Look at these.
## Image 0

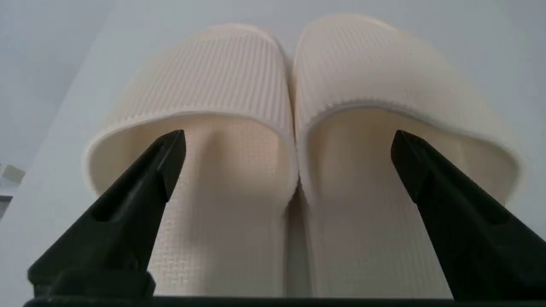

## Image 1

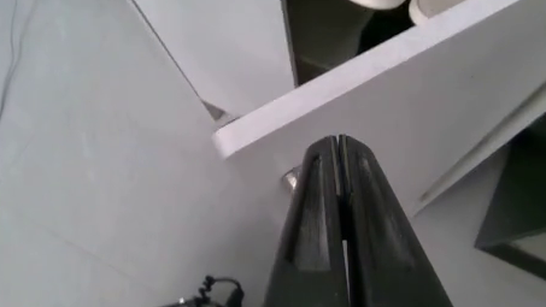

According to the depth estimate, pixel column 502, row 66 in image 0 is 20.2 cm from the camera.
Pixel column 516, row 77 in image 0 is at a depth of 19.6 cm.
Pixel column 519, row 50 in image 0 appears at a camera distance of 20.9 cm.
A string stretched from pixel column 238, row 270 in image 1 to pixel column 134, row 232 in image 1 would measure 30.5 cm.
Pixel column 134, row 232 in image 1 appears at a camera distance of 108.9 cm.
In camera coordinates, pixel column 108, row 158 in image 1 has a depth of 115.3 cm.
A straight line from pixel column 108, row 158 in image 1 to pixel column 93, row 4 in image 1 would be 50.3 cm long.
